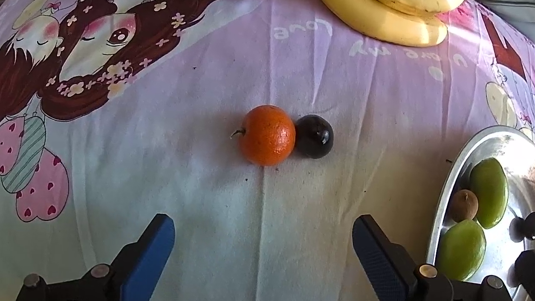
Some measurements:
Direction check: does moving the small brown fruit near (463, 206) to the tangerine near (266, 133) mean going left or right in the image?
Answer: Left
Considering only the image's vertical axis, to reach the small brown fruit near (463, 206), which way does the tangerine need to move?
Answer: Down
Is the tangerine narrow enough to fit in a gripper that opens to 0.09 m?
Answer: Yes
